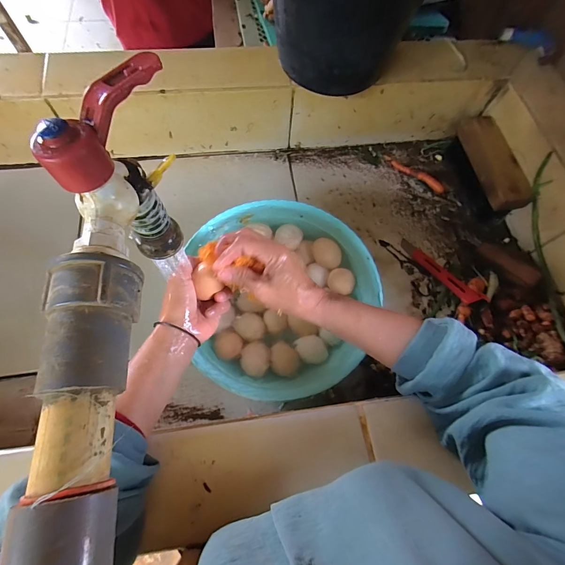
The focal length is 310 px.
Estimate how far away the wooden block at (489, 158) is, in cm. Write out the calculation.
Endpoints: (471, 117), (517, 209)
Physical size ≈ 19.2 cm
Apparent size = √((517 − 471)² + (209 − 117)²) = 103 px
Distance = focal length × physical size ÷ apparent size = 310 × 19.2 ÷ 103 = 57.8 cm
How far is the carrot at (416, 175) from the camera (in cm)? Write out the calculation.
Endpoints: (383, 156), (445, 191)
Physical size ≈ 14.5 cm
Apparent size = √((445 − 383)² + (191 − 156)²) = 71 px
Distance = focal length × physical size ÷ apparent size = 310 × 14.5 ÷ 71 = 63.3 cm
